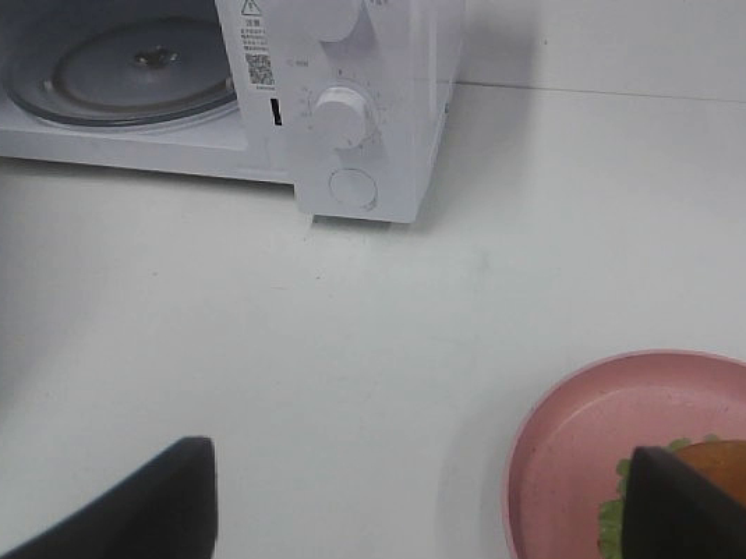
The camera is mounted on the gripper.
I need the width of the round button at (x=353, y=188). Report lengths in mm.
Around 34mm across.
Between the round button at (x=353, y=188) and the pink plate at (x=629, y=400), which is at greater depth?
The round button is more distant.
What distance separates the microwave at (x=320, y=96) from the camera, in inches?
It's about 18in away.
